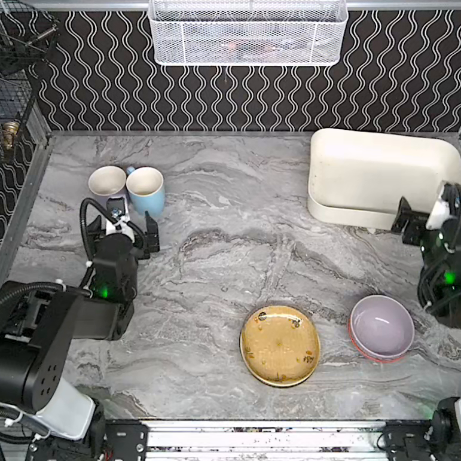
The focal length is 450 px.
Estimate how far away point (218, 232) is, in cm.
103.5
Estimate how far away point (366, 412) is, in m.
0.796
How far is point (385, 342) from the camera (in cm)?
81.5
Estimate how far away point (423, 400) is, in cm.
81.3
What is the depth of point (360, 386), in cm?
82.5
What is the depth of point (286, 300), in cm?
93.1
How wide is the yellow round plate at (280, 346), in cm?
15.2
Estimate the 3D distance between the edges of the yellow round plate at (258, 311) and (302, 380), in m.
0.145
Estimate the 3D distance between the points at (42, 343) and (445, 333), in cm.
75.9
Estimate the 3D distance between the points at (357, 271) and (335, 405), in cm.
28.0
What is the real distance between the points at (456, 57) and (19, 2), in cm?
99.9
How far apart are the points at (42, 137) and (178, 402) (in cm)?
80.3
